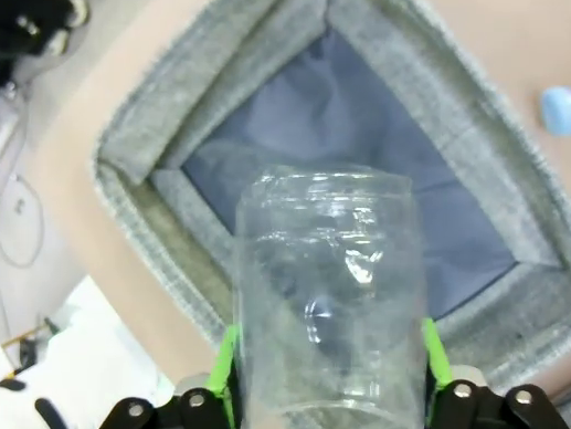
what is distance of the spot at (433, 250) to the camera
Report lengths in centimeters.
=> About 26.9cm.
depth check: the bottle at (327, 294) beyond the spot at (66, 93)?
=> No.
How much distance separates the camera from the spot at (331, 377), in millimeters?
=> About 103mm.
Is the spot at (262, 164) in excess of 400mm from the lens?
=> No.
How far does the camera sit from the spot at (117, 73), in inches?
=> About 12.9in.
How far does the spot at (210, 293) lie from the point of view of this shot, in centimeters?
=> About 27.7cm.
